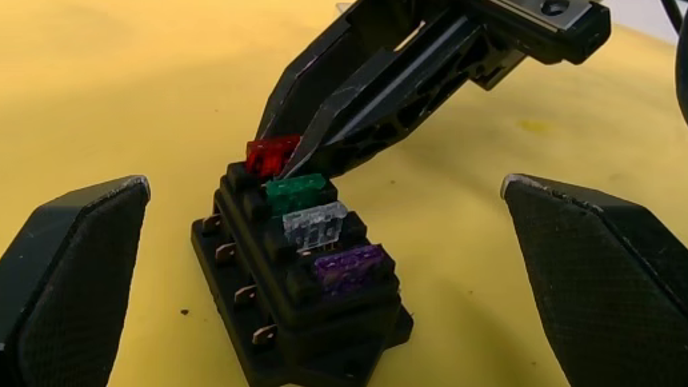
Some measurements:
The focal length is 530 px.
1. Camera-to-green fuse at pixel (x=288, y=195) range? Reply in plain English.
The depth of the green fuse at pixel (x=288, y=195) is 15.4 centimetres.
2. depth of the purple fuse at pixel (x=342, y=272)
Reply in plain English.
Looking through the camera, the purple fuse at pixel (x=342, y=272) is about 13.6 centimetres away.
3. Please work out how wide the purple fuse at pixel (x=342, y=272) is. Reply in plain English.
The purple fuse at pixel (x=342, y=272) is approximately 1.0 centimetres in width.
